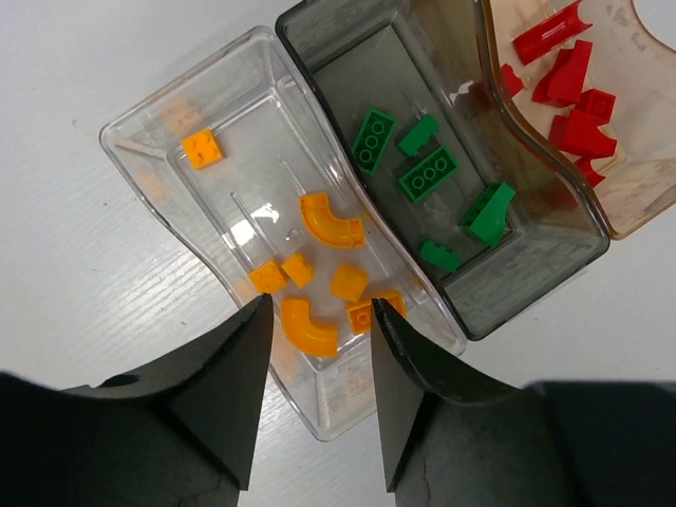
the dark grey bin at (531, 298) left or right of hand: right
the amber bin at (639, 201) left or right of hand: right
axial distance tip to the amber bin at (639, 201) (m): 0.068
